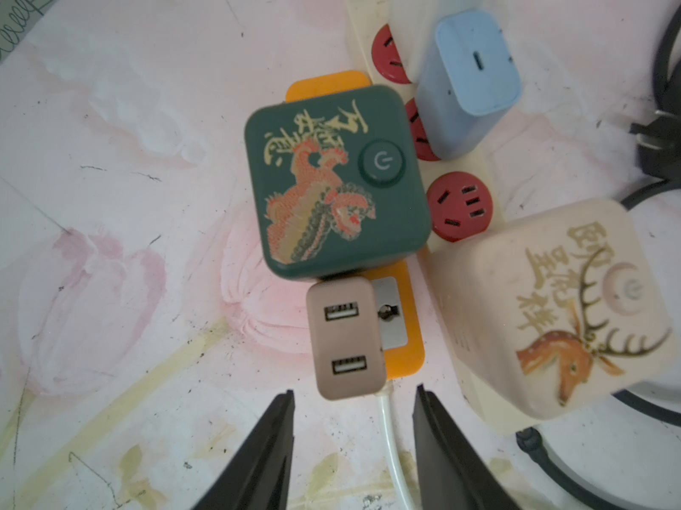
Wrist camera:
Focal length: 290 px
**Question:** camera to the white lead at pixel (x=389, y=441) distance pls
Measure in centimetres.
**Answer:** 17.1

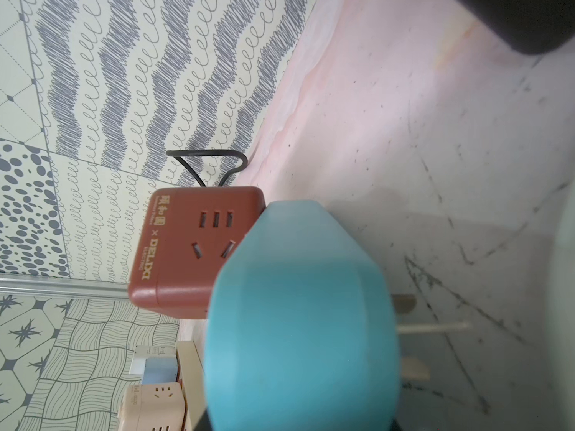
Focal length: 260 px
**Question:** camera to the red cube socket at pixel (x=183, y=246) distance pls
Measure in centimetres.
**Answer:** 11.5

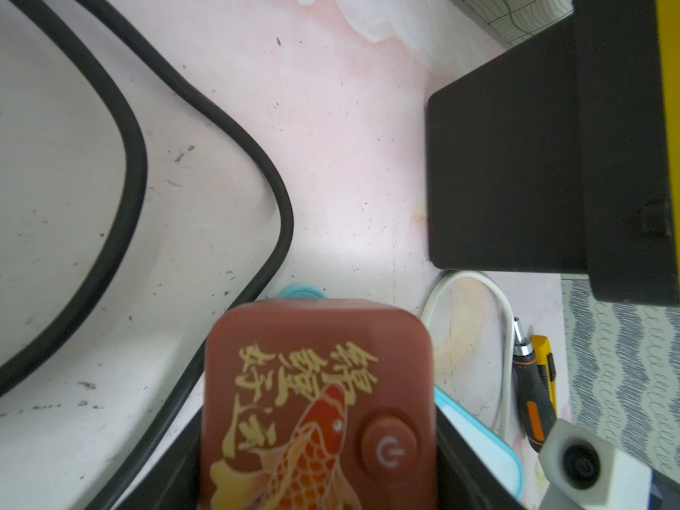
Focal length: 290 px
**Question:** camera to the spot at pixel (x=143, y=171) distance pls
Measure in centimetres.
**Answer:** 10.0

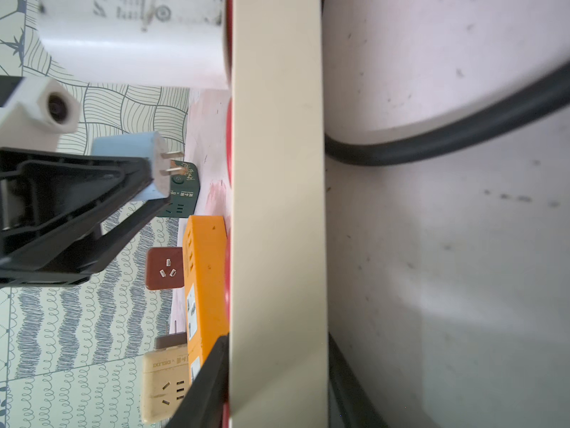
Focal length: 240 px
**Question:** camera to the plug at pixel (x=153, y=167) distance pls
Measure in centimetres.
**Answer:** 14.5

